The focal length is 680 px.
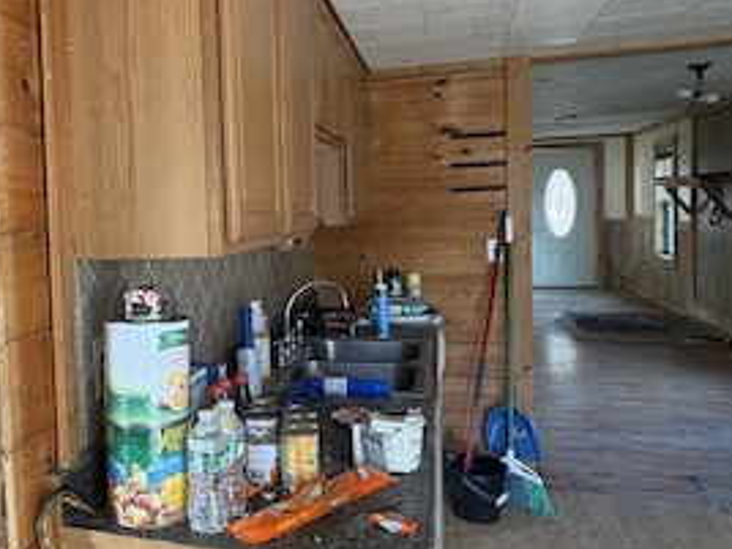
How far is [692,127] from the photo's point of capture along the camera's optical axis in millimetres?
8383

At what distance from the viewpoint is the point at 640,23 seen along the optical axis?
3340 mm

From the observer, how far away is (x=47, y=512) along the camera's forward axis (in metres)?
1.17

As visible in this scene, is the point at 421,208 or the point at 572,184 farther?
the point at 572,184

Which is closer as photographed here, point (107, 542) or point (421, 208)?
point (107, 542)

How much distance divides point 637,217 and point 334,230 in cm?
749

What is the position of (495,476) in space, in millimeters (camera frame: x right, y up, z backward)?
(558, -990, -3695)

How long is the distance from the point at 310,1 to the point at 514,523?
258 centimetres

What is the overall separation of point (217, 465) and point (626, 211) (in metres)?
10.6

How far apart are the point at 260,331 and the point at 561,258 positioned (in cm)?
990

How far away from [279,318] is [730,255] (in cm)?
594

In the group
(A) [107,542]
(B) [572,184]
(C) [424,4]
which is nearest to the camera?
(A) [107,542]

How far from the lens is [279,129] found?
162 cm

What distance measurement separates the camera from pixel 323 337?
3128 millimetres

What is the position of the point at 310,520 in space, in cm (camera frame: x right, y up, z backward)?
(-13, -47, -135)

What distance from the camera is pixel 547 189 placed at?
11.6 meters

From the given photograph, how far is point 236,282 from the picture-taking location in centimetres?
242

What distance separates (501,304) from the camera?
4.21 metres

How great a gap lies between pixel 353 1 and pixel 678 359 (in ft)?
17.9

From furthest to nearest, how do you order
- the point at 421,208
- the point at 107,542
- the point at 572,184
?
the point at 572,184, the point at 421,208, the point at 107,542

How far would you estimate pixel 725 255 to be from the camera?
792 cm

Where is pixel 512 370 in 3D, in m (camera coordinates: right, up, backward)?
(0.69, -0.50, -4.01)
